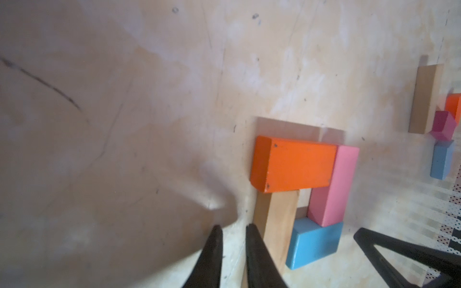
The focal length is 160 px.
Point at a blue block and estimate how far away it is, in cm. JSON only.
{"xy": [314, 242], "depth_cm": 12.5}
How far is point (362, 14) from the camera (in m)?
0.126
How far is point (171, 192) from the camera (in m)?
0.081
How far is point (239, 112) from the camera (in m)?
0.091
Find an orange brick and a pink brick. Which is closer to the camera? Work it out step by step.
Orange brick: at (292, 164), depth ~ 9.7 cm
Pink brick: at (329, 198), depth ~ 12.3 cm
Depths: 9.7 < 12.3
Closer: orange brick
